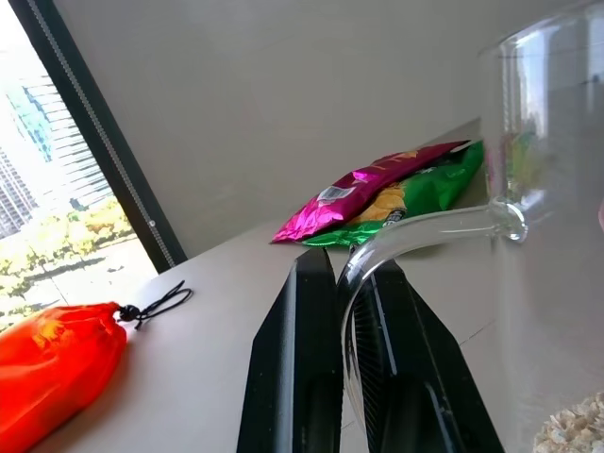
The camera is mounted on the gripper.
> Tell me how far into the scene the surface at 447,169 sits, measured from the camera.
0.404 m
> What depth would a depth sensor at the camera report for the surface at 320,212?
0.418 m
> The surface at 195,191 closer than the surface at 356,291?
No
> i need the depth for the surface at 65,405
0.246 m
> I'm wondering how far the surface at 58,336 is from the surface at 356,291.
0.279 m
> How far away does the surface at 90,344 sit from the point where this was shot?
0.278 m
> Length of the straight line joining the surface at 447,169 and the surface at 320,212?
0.146 m
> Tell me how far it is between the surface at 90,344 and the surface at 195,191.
0.564 m
